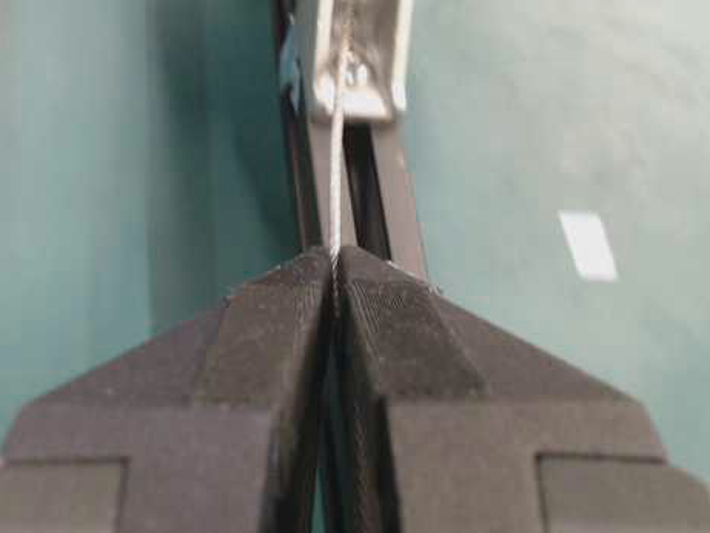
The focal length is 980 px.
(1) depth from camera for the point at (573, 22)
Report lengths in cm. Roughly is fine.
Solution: Somewhere near 29 cm.
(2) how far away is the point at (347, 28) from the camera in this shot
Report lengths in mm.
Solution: Maybe 198 mm.
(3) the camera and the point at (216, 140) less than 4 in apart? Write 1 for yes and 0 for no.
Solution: 0
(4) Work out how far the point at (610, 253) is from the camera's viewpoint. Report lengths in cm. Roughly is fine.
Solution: 24 cm, roughly.
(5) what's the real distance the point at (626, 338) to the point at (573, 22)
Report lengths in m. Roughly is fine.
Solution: Estimated: 0.19 m.
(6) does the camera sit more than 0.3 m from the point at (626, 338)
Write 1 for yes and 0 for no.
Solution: 0
